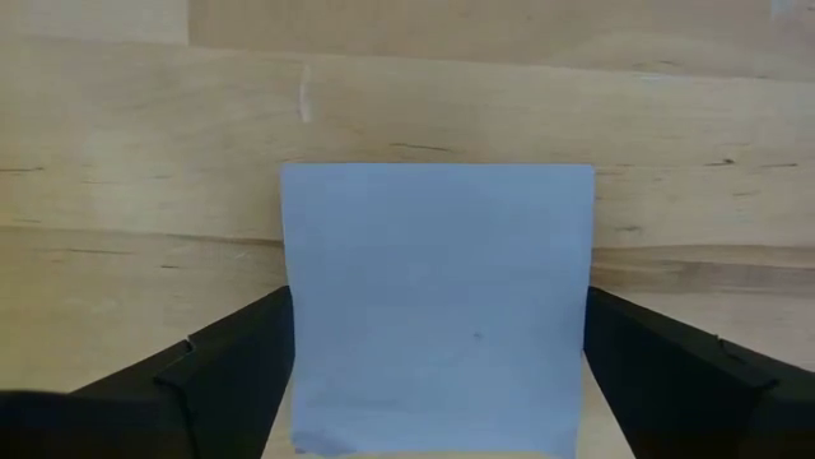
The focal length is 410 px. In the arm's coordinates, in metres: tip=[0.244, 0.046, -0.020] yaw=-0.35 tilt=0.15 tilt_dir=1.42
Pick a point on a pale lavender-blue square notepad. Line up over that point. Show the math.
Pale lavender-blue square notepad: at (436, 306)
Where the gripper would land: (445, 302)
Error right in the image ≈ -0.003 m
Error up in the image ≈ 0.001 m
Image right, in the arm's axes = (cos(yaw), sin(yaw)) = (cos(-0.35), sin(-0.35)) = (0.939, -0.343)
Image up, in the arm's axes = (-sin(yaw), cos(yaw)) = (0.343, 0.939)
Move = error right × image right + error up × image up = -0.003 × (0.939, -0.343) + 0.001 × (0.343, 0.939) = (-0.002, 0.002) m
Target = tip + move = (0.244, 0.046) + (-0.002, 0.002) = (0.242, 0.048) m
Distance to move = √((-0.002)² + 0.002²) = 0.003 m
Lined up before the move (within 0.02 m)? 0.003 < 0.02, so yes
